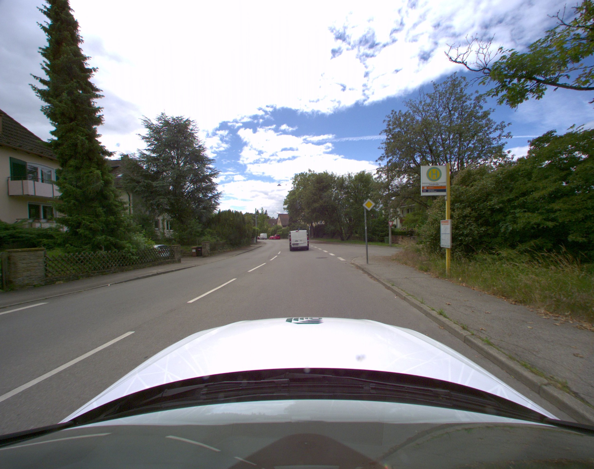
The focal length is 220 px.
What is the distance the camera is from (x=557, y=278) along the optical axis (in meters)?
4.16

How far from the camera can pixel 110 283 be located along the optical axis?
8.71 m

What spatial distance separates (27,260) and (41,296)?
201cm

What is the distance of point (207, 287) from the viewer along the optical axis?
22.1 ft

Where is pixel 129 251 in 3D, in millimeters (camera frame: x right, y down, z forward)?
(-8967, 948, 11589)

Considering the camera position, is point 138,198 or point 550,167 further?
point 138,198

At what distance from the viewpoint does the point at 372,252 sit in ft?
65.1

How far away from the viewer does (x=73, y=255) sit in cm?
1033

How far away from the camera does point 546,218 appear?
5849 mm

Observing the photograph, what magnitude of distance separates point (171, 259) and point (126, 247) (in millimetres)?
3445

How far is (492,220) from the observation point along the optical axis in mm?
7228

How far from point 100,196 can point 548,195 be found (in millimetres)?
17276

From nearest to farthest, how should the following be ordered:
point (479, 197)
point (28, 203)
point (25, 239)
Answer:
point (479, 197) < point (25, 239) < point (28, 203)

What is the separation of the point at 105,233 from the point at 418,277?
1439 centimetres

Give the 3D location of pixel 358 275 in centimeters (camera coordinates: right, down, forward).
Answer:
(208, 153, 809)

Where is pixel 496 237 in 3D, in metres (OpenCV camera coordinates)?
(6.20, 0.13, 7.07)

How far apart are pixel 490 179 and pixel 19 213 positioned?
84.9 ft

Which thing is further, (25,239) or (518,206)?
(25,239)

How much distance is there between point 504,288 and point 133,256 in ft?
48.5

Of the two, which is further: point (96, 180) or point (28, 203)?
point (28, 203)

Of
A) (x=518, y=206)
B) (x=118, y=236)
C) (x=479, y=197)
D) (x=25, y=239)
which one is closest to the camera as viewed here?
(x=518, y=206)

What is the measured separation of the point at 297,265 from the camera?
11.1 metres

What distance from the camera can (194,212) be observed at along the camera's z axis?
940 inches
